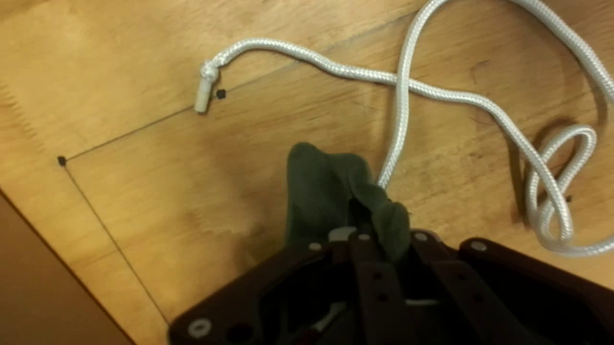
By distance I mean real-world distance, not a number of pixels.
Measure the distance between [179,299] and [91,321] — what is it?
5.1 cm

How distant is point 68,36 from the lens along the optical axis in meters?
0.188

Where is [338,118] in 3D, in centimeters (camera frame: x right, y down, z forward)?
(1.7, -3.3, 20.5)

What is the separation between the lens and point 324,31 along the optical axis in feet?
0.627

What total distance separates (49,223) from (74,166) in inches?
1.65

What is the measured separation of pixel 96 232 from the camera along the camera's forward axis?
21.8 centimetres

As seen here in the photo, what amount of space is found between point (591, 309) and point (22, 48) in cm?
26.8

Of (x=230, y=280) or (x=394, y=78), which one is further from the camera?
(x=230, y=280)

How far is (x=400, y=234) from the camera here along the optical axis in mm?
134

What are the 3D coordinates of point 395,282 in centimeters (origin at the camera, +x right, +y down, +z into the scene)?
(2.3, 2.9, 9.5)

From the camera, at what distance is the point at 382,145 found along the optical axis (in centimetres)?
21.0

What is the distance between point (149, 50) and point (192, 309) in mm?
154

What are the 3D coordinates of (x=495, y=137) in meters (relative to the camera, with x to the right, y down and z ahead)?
(0.112, -0.022, 0.210)

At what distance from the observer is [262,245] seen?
0.736 feet

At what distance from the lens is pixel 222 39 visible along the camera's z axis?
0.625ft

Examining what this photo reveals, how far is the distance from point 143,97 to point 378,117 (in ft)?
0.439

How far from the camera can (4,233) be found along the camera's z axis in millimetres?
196

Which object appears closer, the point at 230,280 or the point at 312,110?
the point at 312,110

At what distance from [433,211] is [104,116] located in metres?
0.203

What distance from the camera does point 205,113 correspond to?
0.201 metres
